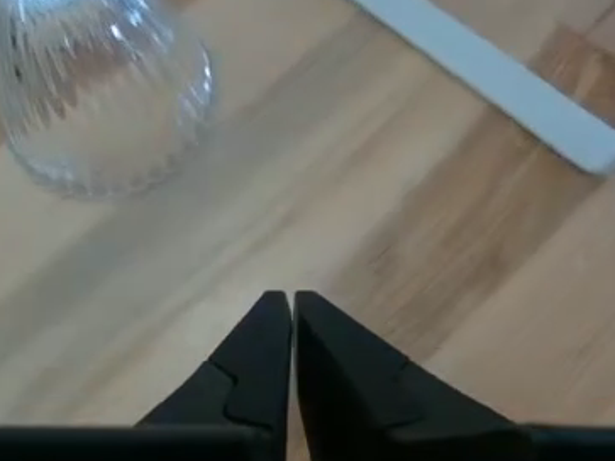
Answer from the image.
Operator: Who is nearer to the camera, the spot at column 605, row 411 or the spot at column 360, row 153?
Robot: the spot at column 605, row 411
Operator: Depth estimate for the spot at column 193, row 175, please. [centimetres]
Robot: about 15.4cm
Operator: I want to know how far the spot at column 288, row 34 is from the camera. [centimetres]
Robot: about 17.4cm
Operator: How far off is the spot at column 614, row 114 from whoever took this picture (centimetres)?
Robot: about 16.6cm
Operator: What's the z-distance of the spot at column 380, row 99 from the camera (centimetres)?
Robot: about 16.5cm
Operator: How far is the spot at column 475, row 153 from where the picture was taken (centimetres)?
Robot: about 16.0cm
